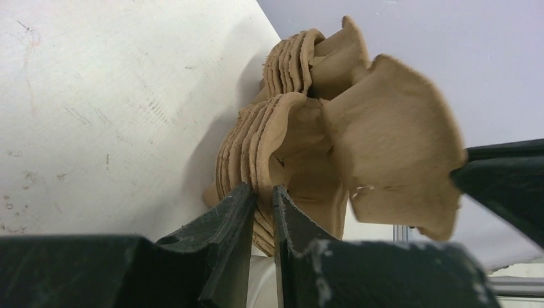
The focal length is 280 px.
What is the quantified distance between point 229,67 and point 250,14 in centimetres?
10.1

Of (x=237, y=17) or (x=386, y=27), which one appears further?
(x=386, y=27)

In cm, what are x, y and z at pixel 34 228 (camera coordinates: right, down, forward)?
(-11.0, 3.3, 12.7)

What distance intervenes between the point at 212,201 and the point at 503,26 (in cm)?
41.6

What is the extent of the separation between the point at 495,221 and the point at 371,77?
0.58 meters

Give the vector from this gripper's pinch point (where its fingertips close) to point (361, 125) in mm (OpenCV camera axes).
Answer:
(54, -34, 1)

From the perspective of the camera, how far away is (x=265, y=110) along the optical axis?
0.558ft

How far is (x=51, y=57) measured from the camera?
151 millimetres

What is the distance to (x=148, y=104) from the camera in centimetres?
19.1

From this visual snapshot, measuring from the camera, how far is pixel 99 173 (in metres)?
0.15

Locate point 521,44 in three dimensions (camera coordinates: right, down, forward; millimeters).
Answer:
(322, -145, 353)

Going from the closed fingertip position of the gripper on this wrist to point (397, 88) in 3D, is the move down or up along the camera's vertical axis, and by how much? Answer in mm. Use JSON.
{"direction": "up", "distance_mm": 52}

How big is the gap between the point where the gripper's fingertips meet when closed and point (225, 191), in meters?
0.03

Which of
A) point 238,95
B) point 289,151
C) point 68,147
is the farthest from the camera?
point 238,95

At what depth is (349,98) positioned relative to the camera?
0.16 m

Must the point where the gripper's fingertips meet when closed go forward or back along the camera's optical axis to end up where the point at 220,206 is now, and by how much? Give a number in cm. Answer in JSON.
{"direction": "back", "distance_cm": 4.3}

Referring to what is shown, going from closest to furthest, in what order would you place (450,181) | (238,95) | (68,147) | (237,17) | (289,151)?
1. (450,181)
2. (68,147)
3. (289,151)
4. (238,95)
5. (237,17)

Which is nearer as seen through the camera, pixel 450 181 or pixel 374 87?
pixel 450 181

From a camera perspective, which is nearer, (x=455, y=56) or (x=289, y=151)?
(x=289, y=151)

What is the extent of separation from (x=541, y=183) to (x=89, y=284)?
139 millimetres

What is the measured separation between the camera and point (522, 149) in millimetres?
115

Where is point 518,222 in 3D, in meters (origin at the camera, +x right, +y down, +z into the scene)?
(0.100, 0.026, 0.111)

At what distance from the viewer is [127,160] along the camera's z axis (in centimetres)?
17.0

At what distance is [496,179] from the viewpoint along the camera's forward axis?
0.359 ft

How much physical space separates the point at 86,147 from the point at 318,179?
0.500 feet

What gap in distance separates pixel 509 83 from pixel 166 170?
18.29 inches

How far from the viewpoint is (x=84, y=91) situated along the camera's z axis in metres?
0.16
